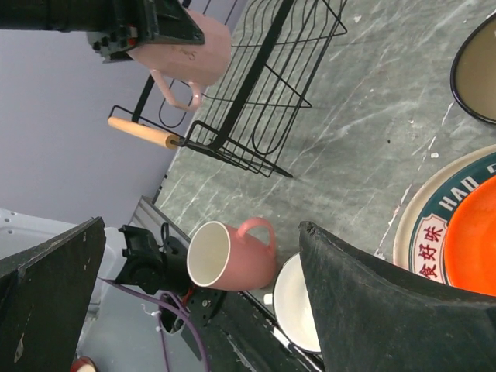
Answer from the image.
Query: What width must the gripper clear to close on the pink mug located at column 232, row 263? Reply in plain English.
Result: I'd put it at 3.2 inches.
Query: Looking at this picture, how long is the pink mug located at column 232, row 263? Reply in plain English.
Result: Maybe 4.6 inches.
Query: Tell me which of the orange plate located at column 490, row 236 and the white mug located at column 289, row 297 is more distant from the lens. Reply in plain English.
Result: The more distant is the white mug.
Query: From where this photo was taken, how far away is the lettered plate located at column 435, row 201? Reply in plain English.
Result: 12.2 inches, roughly.
